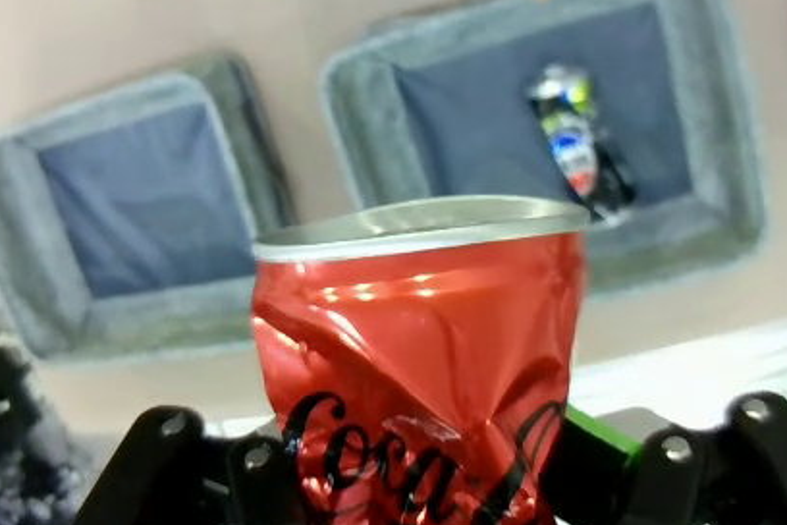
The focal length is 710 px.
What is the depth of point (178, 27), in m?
0.57
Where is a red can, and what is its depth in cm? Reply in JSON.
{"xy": [415, 323], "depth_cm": 10.2}
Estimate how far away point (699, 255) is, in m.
0.50
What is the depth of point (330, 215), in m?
0.59
